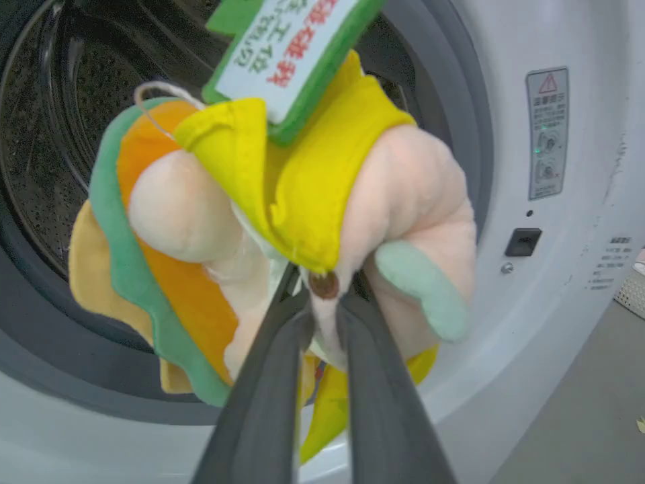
Along the viewing direction, how far away is the spot at (588,324), in millimetres? A rough figure will do. Answer in JSON.
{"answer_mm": 263}
Along the viewing direction, how far away is the spot at (27,398), in millimetres? A rough figure will do. Answer in JSON.
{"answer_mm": 225}
Along the viewing direction, how far away is the spot at (621,355), in millimetres? A rough figure will do. Answer in JSON.
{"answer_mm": 804}
Along the viewing direction, how far away is the spot at (507,401), in millimetres? A rough figure will do. Answer in JSON.
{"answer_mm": 298}
Along the viewing direction, how far away is the spot at (205,357), in millimetres? A rough figure will do. Answer in JSON.
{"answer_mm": 135}
Along the viewing direction, how far away is the spot at (485,304), in millimetres? A rough figure will do. Answer in JSON.
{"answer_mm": 258}
Please report the distance between the lens and the spot at (604,44). Answer in millimetres. A rough figure will do. Answer in JSON.
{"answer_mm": 161}
